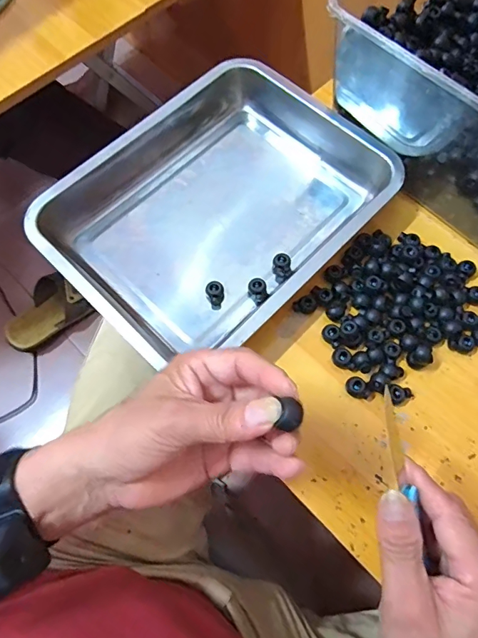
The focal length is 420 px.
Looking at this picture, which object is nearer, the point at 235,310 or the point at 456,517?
the point at 456,517

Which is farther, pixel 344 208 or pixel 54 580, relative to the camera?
pixel 344 208

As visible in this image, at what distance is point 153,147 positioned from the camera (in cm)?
46.0

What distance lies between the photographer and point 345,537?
33.7 centimetres

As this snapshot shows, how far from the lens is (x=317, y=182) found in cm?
46.1

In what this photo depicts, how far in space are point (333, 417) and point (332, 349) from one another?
62 mm

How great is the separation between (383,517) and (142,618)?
19.0 centimetres

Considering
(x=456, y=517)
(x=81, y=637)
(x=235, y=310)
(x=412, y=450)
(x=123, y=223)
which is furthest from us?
(x=123, y=223)

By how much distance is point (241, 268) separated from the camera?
42.8 centimetres

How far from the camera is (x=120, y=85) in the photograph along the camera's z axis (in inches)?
32.33

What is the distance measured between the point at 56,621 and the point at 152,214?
1.184ft

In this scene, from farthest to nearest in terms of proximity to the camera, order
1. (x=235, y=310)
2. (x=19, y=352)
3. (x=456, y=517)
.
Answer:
(x=19, y=352)
(x=235, y=310)
(x=456, y=517)

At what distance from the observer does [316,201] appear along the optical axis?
45.0cm

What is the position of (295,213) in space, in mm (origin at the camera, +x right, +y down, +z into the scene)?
(60, -111, 445)

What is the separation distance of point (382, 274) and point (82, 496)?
31.3 centimetres

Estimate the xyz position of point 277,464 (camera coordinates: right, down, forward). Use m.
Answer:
(0.022, 0.083, 0.242)

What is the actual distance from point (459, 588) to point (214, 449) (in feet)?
0.51

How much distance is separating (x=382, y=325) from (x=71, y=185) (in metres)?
0.33

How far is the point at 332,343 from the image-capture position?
0.39m

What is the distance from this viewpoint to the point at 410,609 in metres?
0.23

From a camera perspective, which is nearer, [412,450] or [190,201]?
[412,450]

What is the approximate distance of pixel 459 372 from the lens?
0.39 m

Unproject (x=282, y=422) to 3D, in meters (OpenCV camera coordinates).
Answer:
(0.022, 0.053, 0.218)
